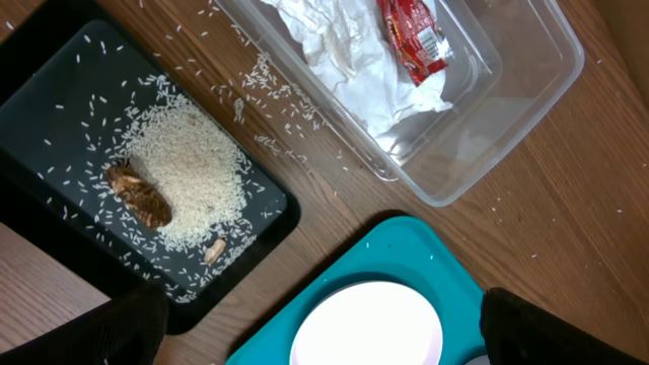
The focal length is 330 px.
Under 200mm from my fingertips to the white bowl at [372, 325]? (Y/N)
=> N
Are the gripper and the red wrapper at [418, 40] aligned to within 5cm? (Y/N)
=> N
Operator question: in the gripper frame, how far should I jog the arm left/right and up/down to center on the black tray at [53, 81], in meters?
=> Left 0.237m, then up 0.028m
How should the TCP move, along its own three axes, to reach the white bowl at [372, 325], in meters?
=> Right 0.055m, then down 0.253m, then forward 0.208m
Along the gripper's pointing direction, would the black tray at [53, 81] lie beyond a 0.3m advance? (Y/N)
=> N
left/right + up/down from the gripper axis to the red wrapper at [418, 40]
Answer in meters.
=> Right 0.087m, then up 0.058m
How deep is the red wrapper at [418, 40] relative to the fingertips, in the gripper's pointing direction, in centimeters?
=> 27.3cm
